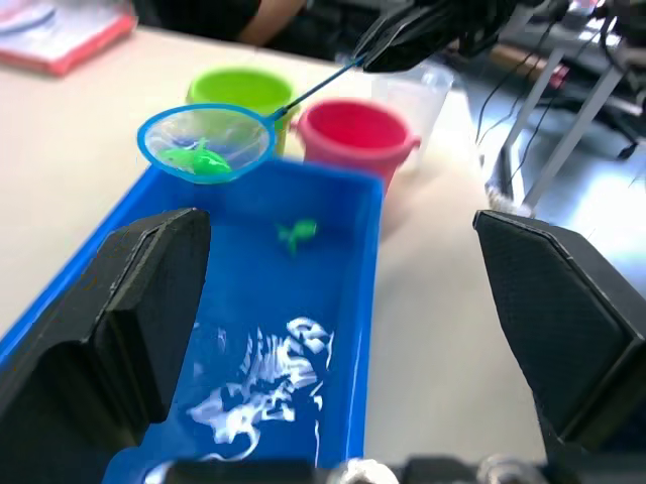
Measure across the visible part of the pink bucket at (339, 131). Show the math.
True span ≈ 10.7 cm
Endpoints: (300, 116), (406, 157)
Span in the image = √((406 - 300)² + (157 - 116)²) = 114 px
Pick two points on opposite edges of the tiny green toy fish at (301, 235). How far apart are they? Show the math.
True span ≈ 3.2 cm
Endpoints: (282, 240), (316, 232)
Span in the image = √((316 - 282)² + (240 - 232)²) = 35 px
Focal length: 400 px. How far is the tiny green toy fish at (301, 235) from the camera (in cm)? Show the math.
Distance = focal length · true span / span in the image = 400 · 3.2 / 35 = 36.6 cm
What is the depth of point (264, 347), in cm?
28.7
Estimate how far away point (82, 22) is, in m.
0.678
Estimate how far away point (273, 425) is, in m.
0.250
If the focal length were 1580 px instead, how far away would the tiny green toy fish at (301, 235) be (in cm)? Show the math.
Distance = focal length · true span / span in the image = 1580 · 3.2 / 35 = 144.5 cm
